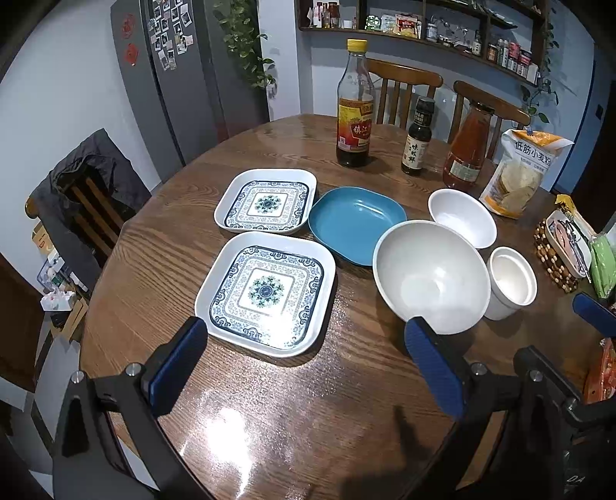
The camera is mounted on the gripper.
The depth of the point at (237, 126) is 1195 millimeters.
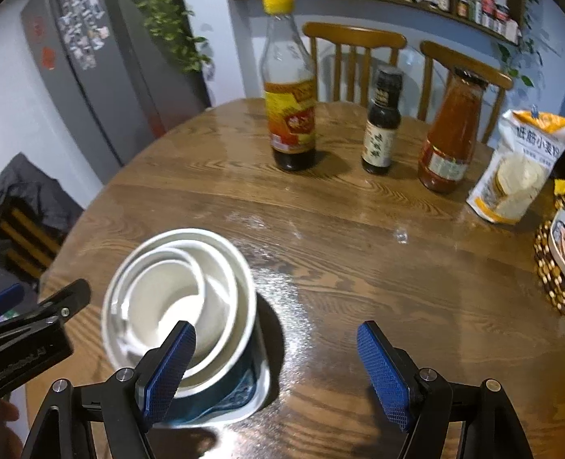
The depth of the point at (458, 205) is 303 millimeters.
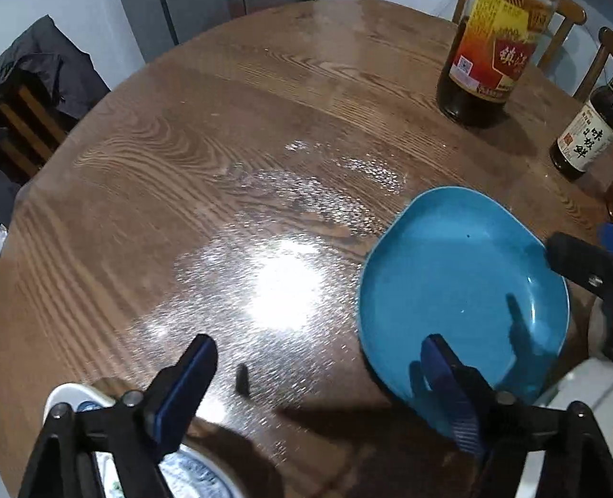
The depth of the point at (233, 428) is 134 millimeters.
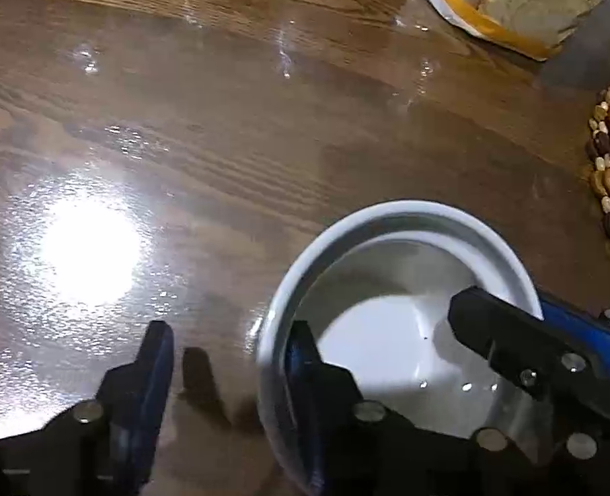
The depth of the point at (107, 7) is 172 millimeters.
